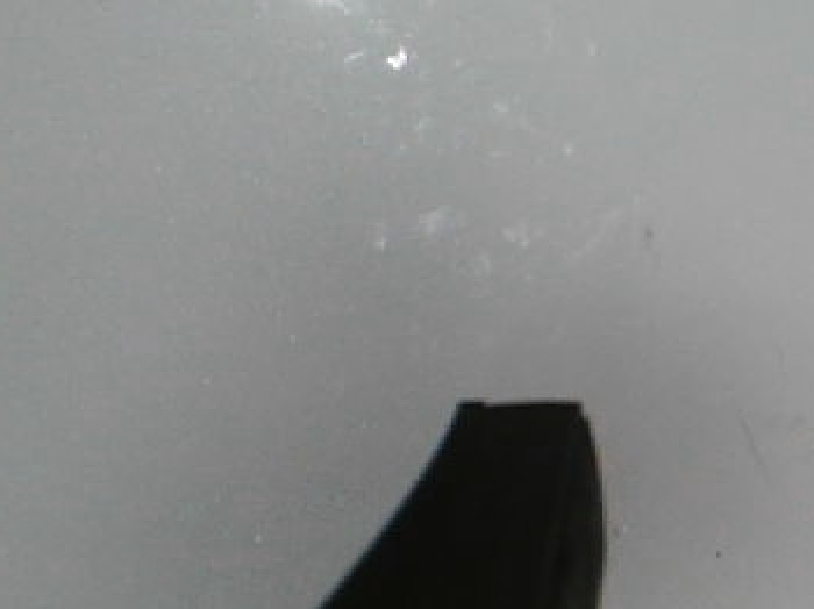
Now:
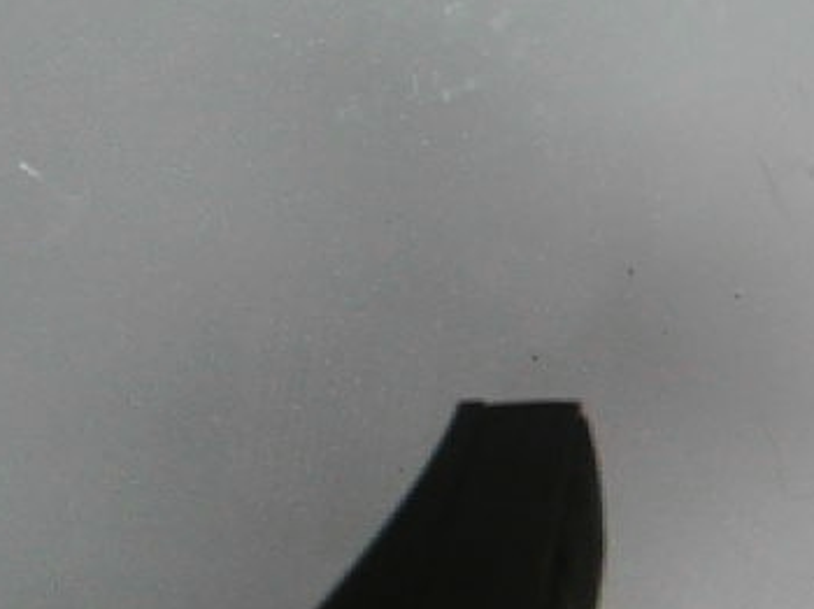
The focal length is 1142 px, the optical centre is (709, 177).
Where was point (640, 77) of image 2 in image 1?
[626, 342]
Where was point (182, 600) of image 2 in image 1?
out of view
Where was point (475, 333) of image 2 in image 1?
hidden
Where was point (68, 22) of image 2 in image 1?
[89, 298]
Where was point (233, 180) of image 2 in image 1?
[236, 449]
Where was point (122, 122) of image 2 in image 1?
[133, 394]
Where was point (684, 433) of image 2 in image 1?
out of view
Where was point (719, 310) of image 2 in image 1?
[701, 573]
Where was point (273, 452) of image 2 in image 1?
out of view
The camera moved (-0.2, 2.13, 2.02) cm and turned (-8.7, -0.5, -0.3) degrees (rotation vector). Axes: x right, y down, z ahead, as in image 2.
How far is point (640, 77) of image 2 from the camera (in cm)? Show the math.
Same point in image 1: (626, 342)
Lens distortion: small
With the camera's turn undone = (626, 342) rotated by (8.7, 0.5, 0.3) degrees = (636, 167)
Shift in y = 167 − 77 = 90 px
Pixels from centre = 167 − 177 = -10 px
Depth = (focal length × move down − pixels from centre × move ahead) / shift = (1142 × 2.13 − (-10) × 2.02) / 90 = (2432.46 − (-20.2)) / 90 = 2452.66 / 90 = 27.3 cm
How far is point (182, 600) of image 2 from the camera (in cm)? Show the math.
Same point in image 1: out of view, so can't triangulate
Depth ≈ 24.1 cm
